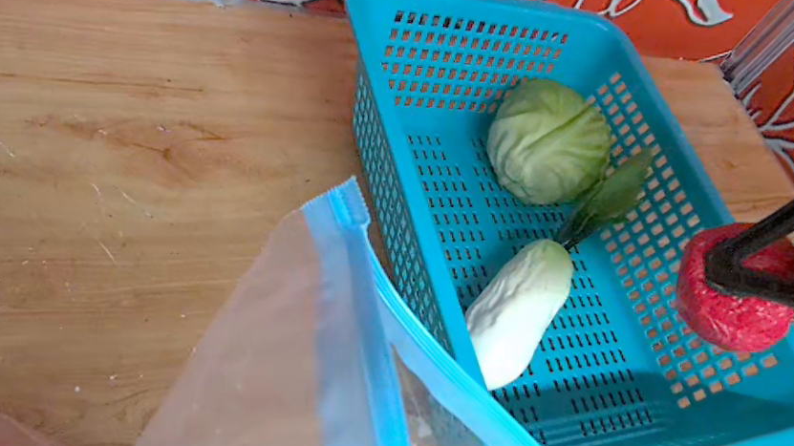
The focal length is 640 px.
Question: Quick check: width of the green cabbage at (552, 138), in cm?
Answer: Approximately 9.2 cm.

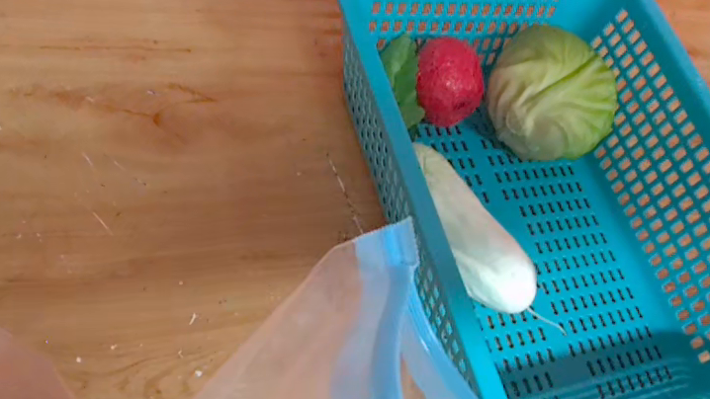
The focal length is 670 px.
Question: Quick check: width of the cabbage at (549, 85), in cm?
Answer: Approximately 9.3 cm.

